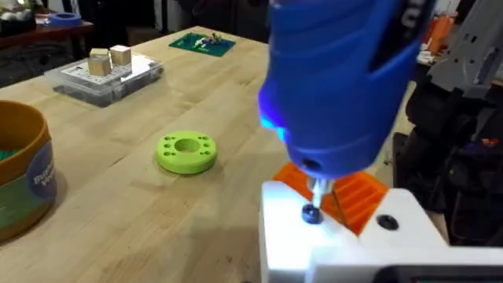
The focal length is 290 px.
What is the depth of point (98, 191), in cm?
35.6
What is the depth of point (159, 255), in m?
0.30
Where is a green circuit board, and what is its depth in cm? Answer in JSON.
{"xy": [203, 42], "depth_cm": 88.2}
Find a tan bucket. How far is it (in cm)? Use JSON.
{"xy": [20, 168], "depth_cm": 25.8}
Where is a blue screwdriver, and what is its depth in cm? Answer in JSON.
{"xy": [338, 79], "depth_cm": 9.3}
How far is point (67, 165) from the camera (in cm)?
38.5
